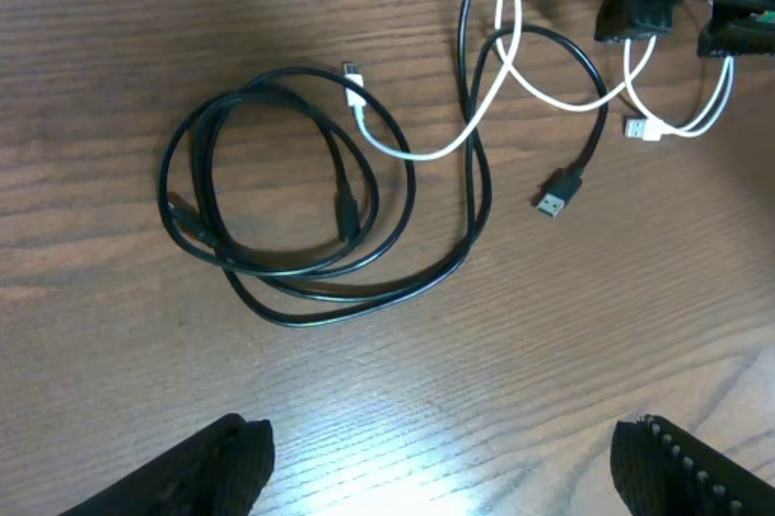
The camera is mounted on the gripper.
> How far is the small plug located at (565, 185) in front of your fingers, counting only the gripper's forward direction (centimetres)? Just the number.
22.7
> What's the sideways correction so the jaws line up with the small plug located at (565, 185) (centimetres)?
right by 7.4
